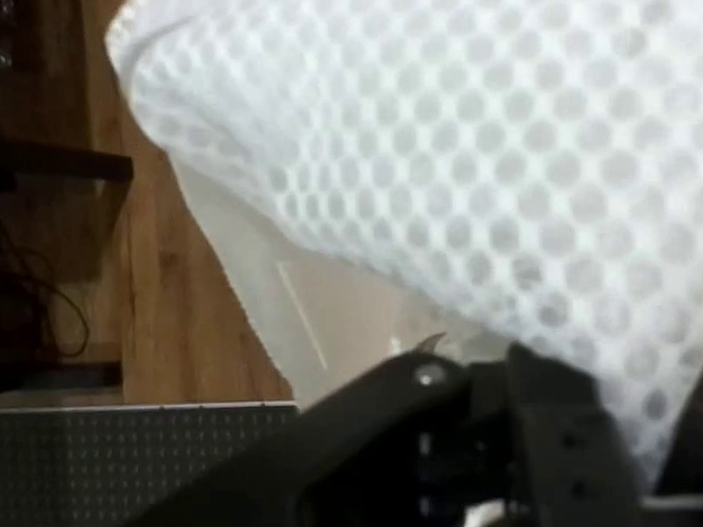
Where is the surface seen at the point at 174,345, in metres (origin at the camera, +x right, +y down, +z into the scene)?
(-0.290, 0.135, 1.405)

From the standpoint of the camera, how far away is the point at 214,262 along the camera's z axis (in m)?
1.39

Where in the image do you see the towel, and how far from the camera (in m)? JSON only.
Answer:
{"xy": [534, 105], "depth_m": 0.117}

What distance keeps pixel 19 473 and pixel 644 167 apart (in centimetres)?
152.2

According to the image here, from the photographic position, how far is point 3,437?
1.47 m

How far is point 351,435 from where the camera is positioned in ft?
0.35

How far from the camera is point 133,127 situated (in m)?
1.39

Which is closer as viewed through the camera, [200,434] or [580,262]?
[580,262]

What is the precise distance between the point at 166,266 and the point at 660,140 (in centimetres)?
133.7

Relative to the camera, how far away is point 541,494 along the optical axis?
89 mm

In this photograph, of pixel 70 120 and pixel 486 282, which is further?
pixel 70 120

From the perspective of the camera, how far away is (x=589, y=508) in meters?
0.09

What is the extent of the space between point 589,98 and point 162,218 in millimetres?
1332

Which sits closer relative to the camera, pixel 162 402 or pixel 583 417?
pixel 583 417

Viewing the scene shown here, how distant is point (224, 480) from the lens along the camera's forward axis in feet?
0.33

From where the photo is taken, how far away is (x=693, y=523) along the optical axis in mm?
94

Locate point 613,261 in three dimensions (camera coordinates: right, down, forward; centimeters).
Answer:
(3.6, 0.0, 11.3)

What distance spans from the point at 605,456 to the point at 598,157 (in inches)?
1.64
